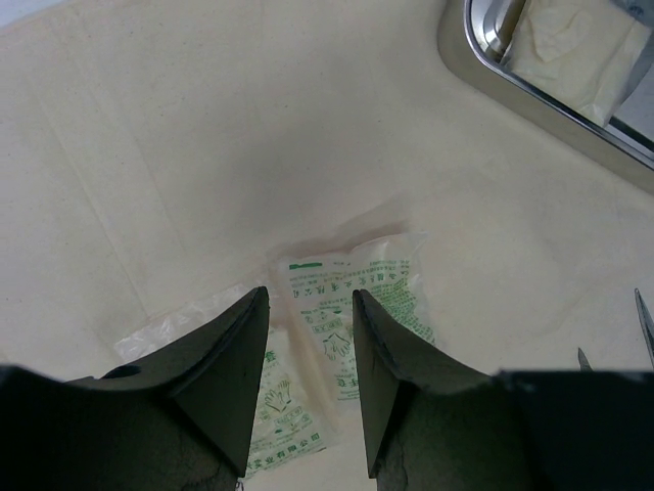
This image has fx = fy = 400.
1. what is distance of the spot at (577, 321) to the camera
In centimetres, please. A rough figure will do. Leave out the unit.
29
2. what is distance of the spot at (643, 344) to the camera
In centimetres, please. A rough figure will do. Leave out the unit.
31
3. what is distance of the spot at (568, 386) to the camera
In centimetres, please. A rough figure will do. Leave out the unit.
3
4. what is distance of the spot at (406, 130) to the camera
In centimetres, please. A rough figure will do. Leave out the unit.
24
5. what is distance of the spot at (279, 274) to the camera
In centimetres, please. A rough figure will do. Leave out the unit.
24
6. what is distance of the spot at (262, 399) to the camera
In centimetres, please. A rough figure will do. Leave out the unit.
24
